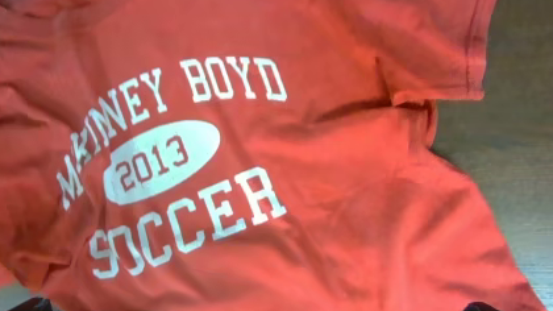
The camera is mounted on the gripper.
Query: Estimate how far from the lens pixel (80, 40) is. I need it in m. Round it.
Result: Approx. 0.42 m.
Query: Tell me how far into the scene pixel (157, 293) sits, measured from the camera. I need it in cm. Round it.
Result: Approx. 42 cm.
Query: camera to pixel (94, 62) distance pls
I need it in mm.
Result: Approx. 423 mm.
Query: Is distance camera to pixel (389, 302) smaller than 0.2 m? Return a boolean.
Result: False
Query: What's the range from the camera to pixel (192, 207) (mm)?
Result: Approx. 415 mm.
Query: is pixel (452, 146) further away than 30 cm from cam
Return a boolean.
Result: True
